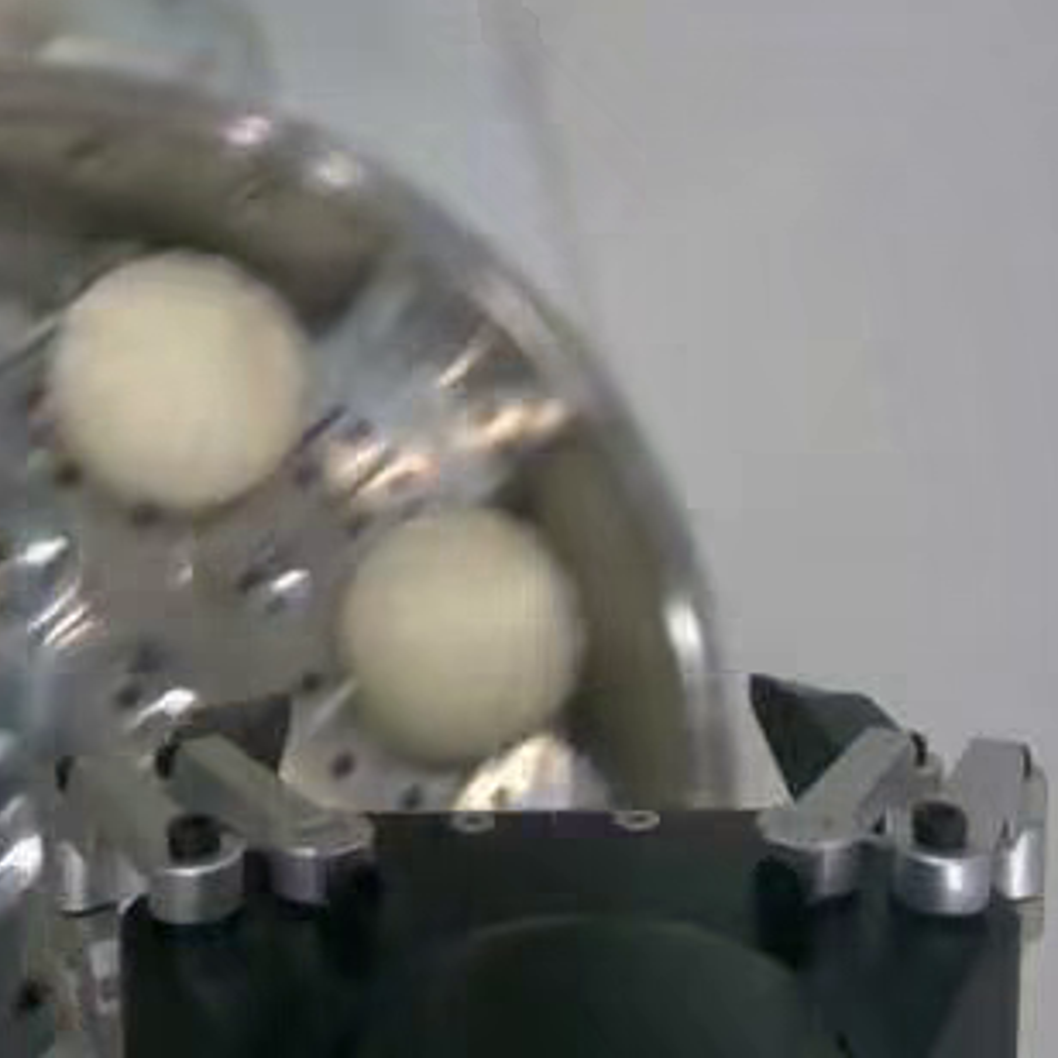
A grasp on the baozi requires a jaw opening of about 0.070 m.
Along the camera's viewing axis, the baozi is 0.322 m out.
